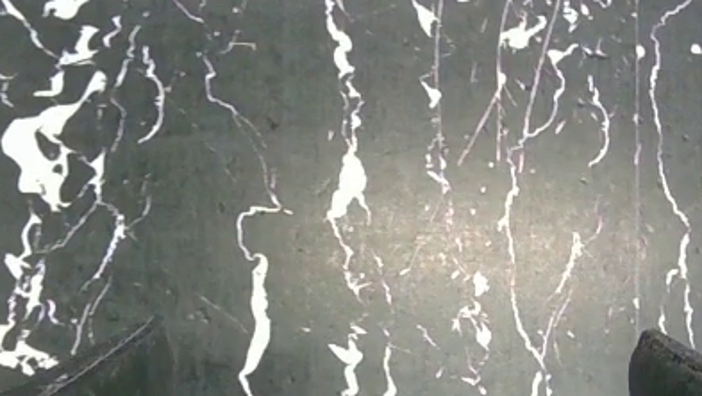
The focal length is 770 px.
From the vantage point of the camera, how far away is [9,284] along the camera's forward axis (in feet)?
1.026

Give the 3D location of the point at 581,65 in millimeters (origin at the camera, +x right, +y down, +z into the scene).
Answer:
(102, -59, 338)

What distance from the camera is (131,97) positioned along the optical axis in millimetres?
326

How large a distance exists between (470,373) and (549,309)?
0.043 meters

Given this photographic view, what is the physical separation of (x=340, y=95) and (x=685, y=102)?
6.06 inches

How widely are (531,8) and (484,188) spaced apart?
84mm

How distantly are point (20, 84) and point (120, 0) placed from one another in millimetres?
53

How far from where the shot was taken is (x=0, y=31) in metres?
0.327

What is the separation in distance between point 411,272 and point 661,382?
0.654 ft

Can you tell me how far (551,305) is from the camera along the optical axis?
0.322m

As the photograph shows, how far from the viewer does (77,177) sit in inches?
12.61

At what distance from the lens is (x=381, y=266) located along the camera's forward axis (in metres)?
0.321

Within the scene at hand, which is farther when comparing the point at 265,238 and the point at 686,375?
the point at 265,238

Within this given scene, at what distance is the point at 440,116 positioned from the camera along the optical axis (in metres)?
0.331

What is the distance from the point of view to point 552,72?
1.106ft

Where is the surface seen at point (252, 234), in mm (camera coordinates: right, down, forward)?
(-39, 15, 320)

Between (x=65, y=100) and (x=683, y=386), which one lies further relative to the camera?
(x=65, y=100)

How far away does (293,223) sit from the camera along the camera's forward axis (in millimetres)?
322

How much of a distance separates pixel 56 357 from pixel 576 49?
0.253m

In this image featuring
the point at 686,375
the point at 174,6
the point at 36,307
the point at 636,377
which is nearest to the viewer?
the point at 686,375

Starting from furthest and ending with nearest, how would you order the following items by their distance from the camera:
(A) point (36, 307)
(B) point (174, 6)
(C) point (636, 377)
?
(B) point (174, 6) → (A) point (36, 307) → (C) point (636, 377)

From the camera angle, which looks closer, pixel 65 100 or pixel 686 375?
pixel 686 375

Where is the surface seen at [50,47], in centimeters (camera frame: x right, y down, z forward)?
(-12.1, -6.1, 32.7)
